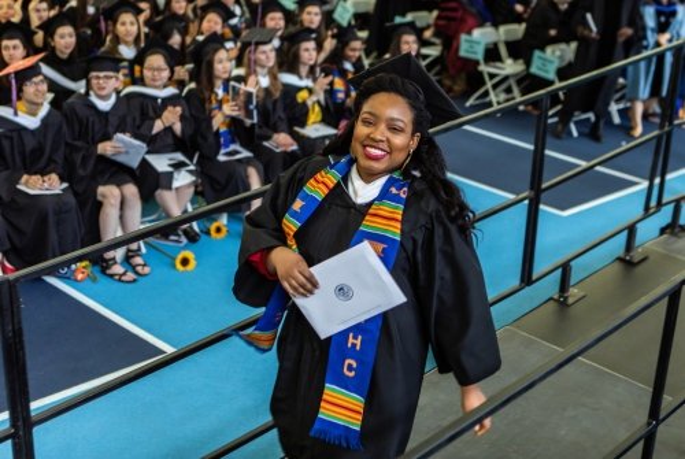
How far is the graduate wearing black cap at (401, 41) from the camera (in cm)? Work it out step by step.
Edge pixels: (383, 54), (418, 54)
Physical size ≈ 28.2 cm
Size in pixels = 418 - 383 = 35 px
Focal length ≈ 1070 px
Depth = focal length · physical size / size in pixels = 1070 · 28.2 / 35 = 862.1 cm
